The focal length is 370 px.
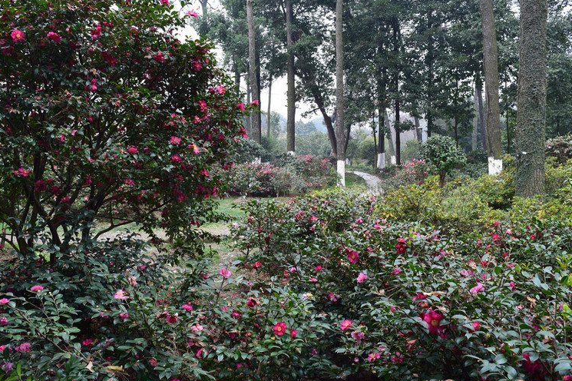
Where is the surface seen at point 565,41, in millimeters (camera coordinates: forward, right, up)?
(14899, 11315, 6015)

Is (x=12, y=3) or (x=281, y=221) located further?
(x=281, y=221)

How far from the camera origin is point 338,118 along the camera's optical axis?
13.5 m

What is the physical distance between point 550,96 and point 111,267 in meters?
18.3

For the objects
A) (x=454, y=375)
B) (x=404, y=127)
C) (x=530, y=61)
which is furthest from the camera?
(x=404, y=127)

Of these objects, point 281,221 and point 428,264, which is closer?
point 428,264

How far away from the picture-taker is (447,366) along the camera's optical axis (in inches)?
58.6

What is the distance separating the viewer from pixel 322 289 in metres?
2.55

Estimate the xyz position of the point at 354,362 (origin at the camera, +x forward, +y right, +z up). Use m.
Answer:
(2.11, 0.39, -0.98)

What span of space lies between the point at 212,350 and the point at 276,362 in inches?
13.9

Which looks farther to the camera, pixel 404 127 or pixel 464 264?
pixel 404 127

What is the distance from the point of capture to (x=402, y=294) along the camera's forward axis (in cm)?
204

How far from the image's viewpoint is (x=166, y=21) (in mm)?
2670

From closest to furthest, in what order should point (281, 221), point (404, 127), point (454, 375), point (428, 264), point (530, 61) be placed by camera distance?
1. point (454, 375)
2. point (428, 264)
3. point (281, 221)
4. point (530, 61)
5. point (404, 127)

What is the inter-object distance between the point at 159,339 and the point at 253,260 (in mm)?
1676

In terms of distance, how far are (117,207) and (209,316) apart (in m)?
1.59

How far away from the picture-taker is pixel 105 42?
246 cm

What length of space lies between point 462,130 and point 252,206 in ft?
60.5

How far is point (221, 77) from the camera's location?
295 centimetres

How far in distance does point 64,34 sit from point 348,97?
1792 centimetres

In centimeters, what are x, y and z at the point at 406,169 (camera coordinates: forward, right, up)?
(1035, 338, 59)

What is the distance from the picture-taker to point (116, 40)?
97.3 inches

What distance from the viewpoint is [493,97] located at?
10385 mm
